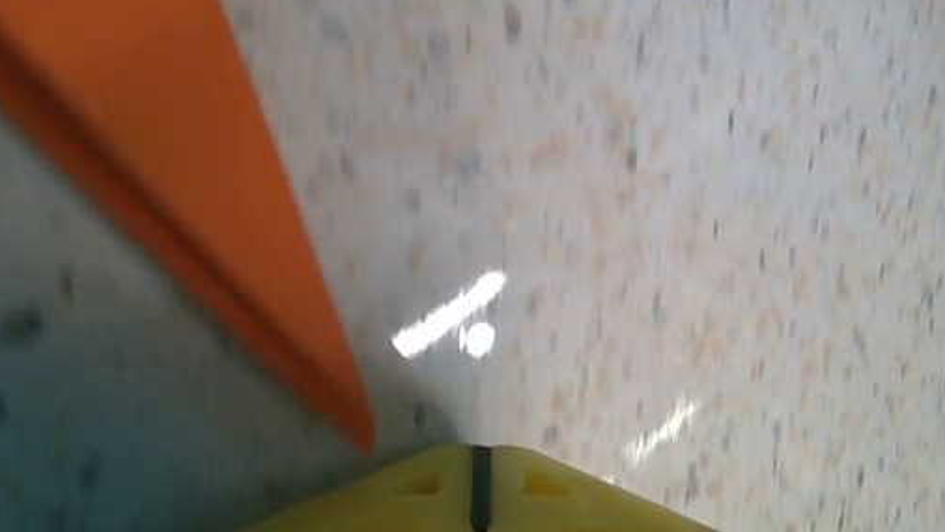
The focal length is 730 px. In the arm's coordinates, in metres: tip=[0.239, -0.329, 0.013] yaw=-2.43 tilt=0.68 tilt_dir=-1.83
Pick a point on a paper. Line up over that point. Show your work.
Paper: pixel (99, 49)
Where the gripper would land: (468, 474)
Error right in the picture: about -0.041 m
Error up in the picture: about 0.053 m
Picture right, in the arm's axes = (cos(yaw), sin(yaw)) = (cos(-2.43), sin(-2.43)) = (-0.757, -0.653)
Picture up, in the arm's axes = (-sin(yaw), cos(yaw)) = (0.653, -0.757)
Move = error right * picture right + error up * picture up = -0.041 * (-0.757, -0.653) + 0.053 * (0.653, -0.757) = (0.066, -0.013) m
Target = tip + move = (0.239, -0.329) + (0.066, -0.013) = (0.305, -0.342) m
Distance to move = sqrt(0.066^2 + (-0.013)^2) = 0.067 m
Lined up already (within 0.02 m)? 0.067 >= 0.02, so no
